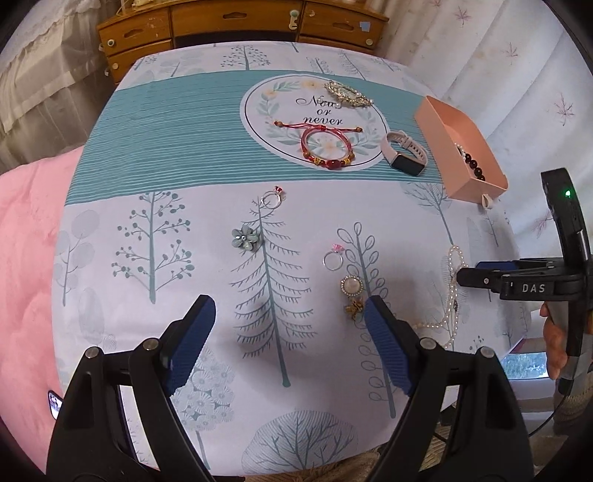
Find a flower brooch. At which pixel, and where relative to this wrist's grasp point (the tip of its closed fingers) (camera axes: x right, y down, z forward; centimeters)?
[244,237], offset (-3.9, -3.1, 6.0)

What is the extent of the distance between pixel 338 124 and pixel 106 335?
345 mm

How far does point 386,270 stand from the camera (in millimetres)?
197

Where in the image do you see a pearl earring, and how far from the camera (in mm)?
(352, 292), 184 mm

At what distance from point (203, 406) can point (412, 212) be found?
0.911 feet

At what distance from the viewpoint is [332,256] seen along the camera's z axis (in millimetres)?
195

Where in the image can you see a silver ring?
(333, 259)

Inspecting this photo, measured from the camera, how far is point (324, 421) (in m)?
0.139

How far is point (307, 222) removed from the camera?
0.204 m

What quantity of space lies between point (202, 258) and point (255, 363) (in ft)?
0.313

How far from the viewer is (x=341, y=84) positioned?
0.304m

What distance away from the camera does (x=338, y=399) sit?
148 millimetres

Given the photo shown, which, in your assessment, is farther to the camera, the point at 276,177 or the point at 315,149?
the point at 315,149

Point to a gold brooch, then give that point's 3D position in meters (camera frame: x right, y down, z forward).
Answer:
(348,94), at (0.089, -0.213, 0.296)

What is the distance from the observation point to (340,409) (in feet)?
0.476

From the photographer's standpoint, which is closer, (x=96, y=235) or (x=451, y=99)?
(x=96, y=235)

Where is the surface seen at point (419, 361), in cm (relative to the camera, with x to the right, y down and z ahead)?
(4.7, 4.7, 6.4)

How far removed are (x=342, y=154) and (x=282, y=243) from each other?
0.415ft

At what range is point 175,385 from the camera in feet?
0.201

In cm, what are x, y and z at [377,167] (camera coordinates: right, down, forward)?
(10.1, -7.6, 24.4)

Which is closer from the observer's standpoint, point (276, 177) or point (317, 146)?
point (276, 177)

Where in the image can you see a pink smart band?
[403, 154]

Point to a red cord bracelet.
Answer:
[326, 147]
